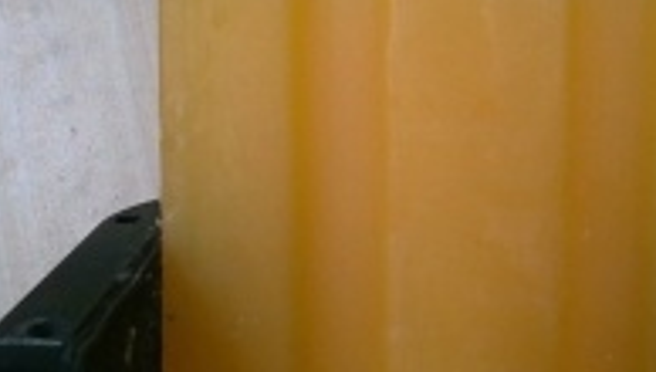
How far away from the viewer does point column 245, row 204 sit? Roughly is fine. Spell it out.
eight centimetres
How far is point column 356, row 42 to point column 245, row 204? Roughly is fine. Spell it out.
two centimetres
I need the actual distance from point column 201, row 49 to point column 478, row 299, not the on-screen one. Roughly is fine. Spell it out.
four centimetres
